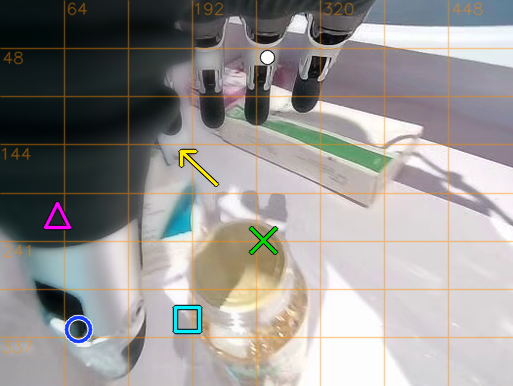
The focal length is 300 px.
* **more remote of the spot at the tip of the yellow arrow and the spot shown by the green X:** The spot at the tip of the yellow arrow
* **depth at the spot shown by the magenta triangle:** 0.05 metres
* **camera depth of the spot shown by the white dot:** 0.11 metres
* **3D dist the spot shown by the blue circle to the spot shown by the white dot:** 0.10 metres
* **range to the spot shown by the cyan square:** 0.18 metres
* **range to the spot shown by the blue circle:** 0.06 metres
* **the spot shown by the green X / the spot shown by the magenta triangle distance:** 0.09 metres
